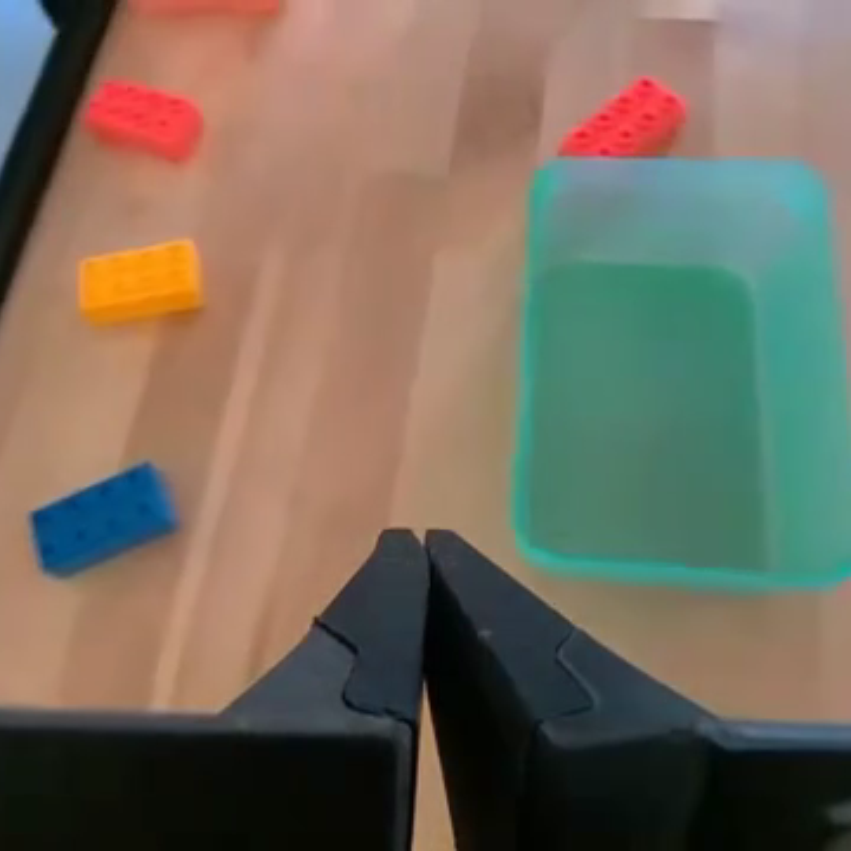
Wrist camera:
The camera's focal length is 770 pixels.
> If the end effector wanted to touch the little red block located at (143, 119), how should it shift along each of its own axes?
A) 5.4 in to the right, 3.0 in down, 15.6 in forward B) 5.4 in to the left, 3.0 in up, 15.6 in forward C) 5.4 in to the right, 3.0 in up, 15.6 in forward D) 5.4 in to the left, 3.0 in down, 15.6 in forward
B) 5.4 in to the left, 3.0 in up, 15.6 in forward
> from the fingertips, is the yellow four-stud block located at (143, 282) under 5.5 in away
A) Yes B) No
B) No
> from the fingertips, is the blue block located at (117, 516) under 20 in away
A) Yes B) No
A) Yes
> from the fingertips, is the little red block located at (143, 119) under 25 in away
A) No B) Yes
B) Yes
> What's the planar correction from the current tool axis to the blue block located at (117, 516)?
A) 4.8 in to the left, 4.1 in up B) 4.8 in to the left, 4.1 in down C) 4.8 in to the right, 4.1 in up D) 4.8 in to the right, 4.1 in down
B) 4.8 in to the left, 4.1 in down
